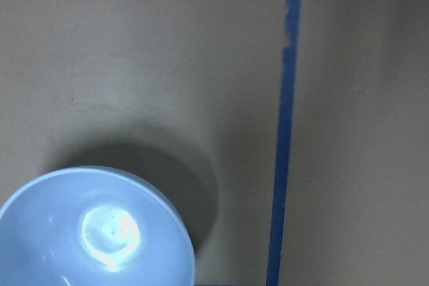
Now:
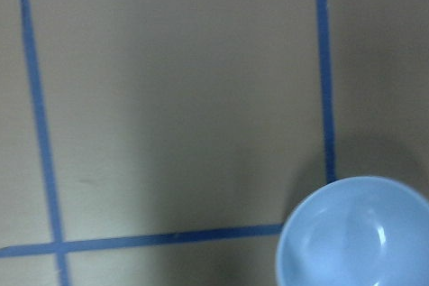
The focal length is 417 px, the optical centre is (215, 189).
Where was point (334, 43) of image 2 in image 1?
out of view
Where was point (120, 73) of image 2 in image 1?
out of view
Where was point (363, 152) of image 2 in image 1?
out of view
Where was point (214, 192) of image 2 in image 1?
out of view
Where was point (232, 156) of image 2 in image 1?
out of view
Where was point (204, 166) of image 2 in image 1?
out of view
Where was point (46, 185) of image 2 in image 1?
out of view
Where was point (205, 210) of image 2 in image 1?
out of view
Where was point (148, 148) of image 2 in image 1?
out of view
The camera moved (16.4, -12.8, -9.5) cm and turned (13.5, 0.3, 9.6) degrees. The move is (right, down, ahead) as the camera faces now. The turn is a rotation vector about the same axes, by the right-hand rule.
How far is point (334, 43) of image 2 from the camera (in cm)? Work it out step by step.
Match in image 1: out of view, so can't triangulate
Depth by eye: about 36.0 cm
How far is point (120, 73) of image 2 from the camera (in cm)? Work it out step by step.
Match in image 1: out of view, so can't triangulate
Depth by eye: about 35.4 cm
